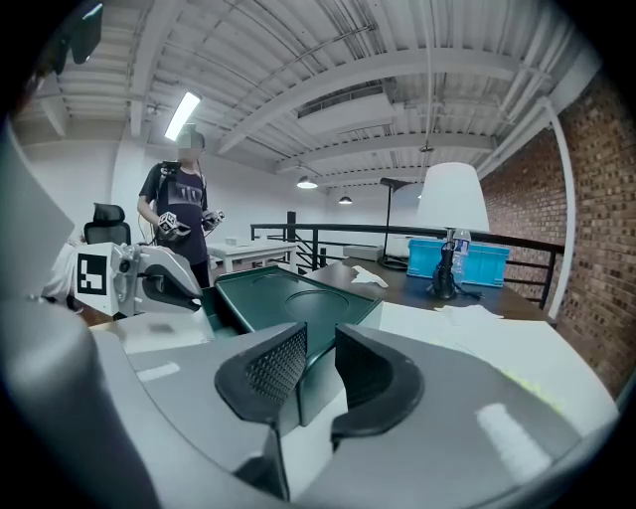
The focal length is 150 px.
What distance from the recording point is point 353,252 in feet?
2.836

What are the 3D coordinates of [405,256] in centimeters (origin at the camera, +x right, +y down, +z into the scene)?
(49.0, 2.4, 77.8)

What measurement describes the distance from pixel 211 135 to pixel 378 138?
4.274m

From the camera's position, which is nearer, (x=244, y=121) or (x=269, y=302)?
(x=269, y=302)

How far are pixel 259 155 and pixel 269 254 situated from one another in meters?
4.249

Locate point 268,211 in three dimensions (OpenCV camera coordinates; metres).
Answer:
(-1.585, -1.310, 4.517)

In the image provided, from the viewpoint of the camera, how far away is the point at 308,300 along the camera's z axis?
195 mm

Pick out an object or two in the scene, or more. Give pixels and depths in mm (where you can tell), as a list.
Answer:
- blue bin (467, 261)
- white lampshade (452, 198): 304 mm
- lid (297, 304): 185 mm
- person (179, 224)

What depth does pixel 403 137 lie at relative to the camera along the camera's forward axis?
2.935 m

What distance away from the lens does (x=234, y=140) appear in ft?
8.852

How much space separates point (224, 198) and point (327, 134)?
3135mm

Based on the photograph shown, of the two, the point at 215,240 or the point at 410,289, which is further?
the point at 215,240

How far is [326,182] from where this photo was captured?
17.866 ft

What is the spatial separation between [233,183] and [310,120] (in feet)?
8.337

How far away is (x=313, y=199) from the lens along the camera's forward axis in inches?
225.75

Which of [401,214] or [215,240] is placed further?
[401,214]

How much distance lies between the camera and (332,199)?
5.897 metres

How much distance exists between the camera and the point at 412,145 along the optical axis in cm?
288.4
